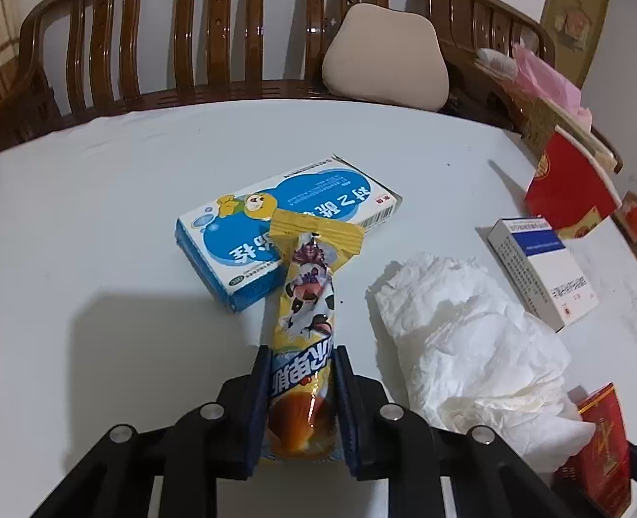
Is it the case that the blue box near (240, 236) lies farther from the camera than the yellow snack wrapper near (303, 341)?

yes

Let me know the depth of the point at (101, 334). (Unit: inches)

4.7in

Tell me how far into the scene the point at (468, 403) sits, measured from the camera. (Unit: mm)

98mm

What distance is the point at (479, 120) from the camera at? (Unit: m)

0.742m

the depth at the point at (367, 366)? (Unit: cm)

12.9cm

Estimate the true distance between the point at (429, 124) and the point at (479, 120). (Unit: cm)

61.8cm

